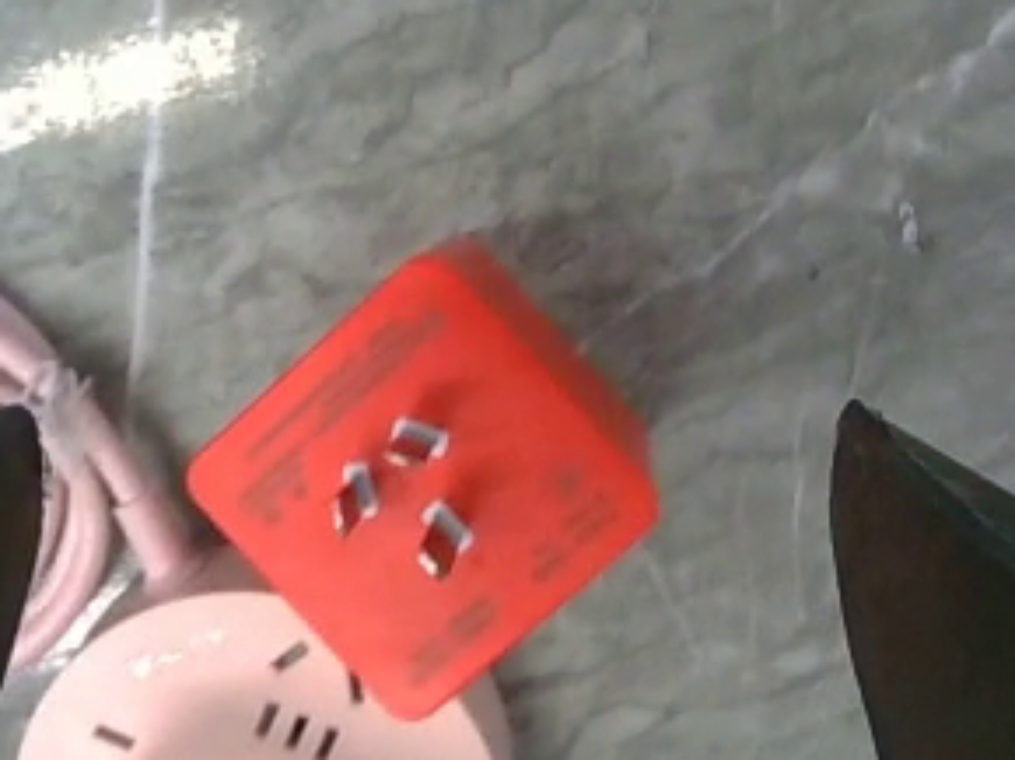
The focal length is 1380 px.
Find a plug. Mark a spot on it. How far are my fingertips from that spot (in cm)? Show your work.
Where the fingertips would meet: at (424, 448), depth ≈ 14.9 cm
Plug: at (435, 478), depth ≈ 22.8 cm
Ahead = object depth - fingertip depth = 22.8 - 14.9 = 7.9 cm
Right of the fingertips ≈ -0.1 cm
Down from the fingertips ≈ 1.5 cm
Distance = sqrt(ahead^2 + right^2 + down^2) = sqrt(7.9^2 + (-0.1)^2 + 1.5^2) = 8.0 cm
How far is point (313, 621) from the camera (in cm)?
23.3
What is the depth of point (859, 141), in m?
0.28
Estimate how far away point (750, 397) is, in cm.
28.5
